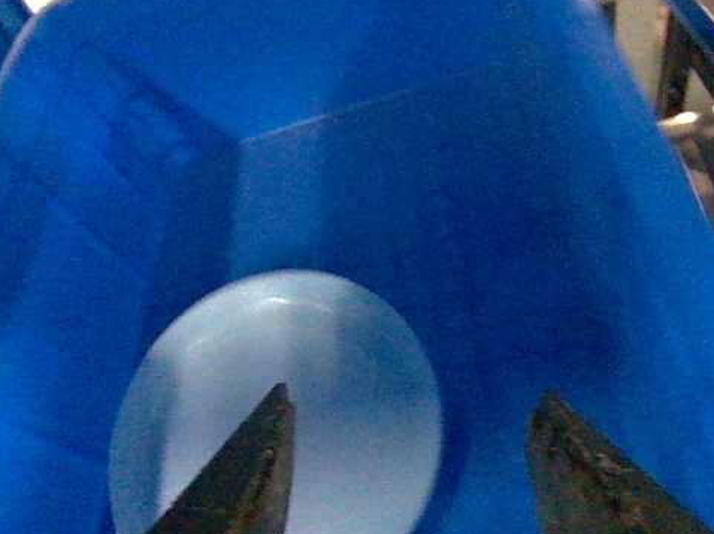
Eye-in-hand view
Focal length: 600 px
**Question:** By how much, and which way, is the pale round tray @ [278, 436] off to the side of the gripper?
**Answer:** 2.0 centimeters left

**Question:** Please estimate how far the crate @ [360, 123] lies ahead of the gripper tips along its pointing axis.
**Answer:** around 39.8 centimeters

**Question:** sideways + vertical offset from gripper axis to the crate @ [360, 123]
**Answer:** 1.1 centimeters left, then 6.7 centimeters down

